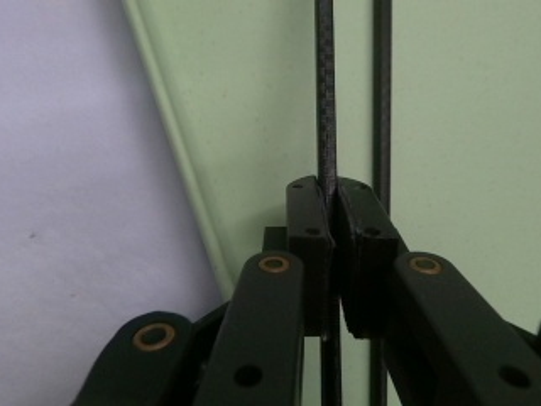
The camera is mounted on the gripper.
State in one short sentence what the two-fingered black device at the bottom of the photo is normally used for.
It is used to grasp and hold objects.
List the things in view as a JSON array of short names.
["black gripper", "thin black rods", "pale green panel with a raised edge", "pale lavender-white surface"]
What depth does the camera see the thin black carbon-weave chopstick seen at (323, 110) at?
10.0 cm
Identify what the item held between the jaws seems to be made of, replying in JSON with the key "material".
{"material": "carbon fibre, or a plastic with a carbon-weave pattern"}
